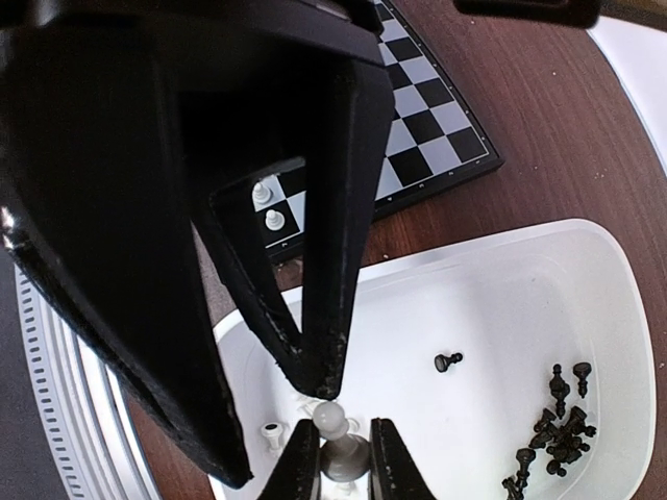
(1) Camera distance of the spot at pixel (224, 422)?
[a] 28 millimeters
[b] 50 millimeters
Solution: b
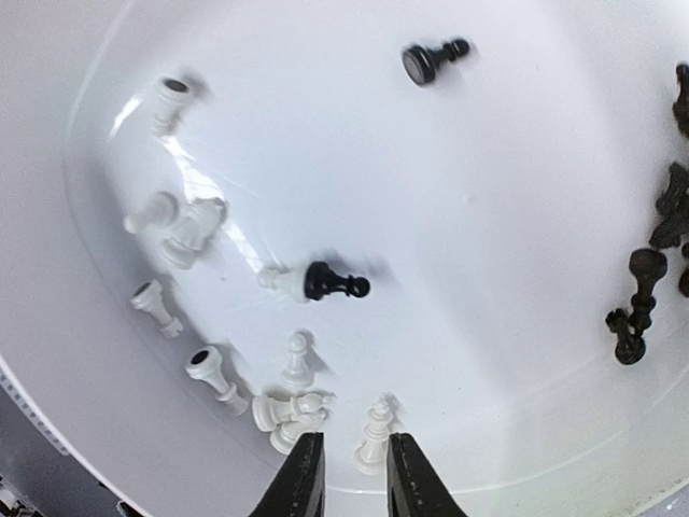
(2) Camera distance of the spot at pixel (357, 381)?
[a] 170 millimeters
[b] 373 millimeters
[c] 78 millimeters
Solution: a
